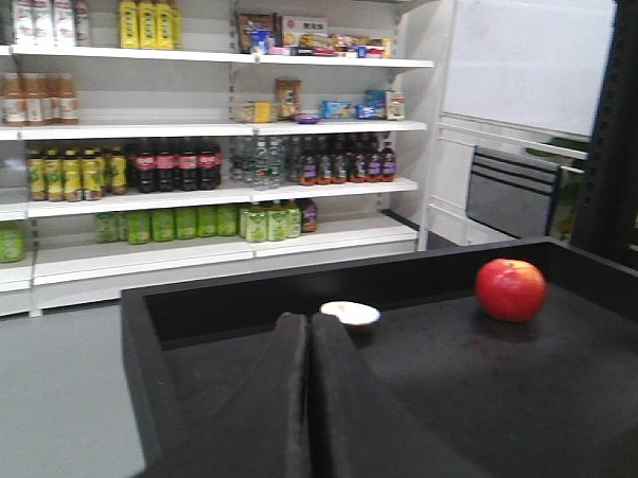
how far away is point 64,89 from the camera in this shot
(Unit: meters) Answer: 2.096 meters
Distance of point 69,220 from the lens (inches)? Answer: 94.4 inches
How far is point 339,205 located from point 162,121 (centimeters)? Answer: 106.7 centimeters
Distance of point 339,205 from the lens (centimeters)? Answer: 298.0 centimeters
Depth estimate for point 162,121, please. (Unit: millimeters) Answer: 2448 millimeters
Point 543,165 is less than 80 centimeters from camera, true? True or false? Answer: false
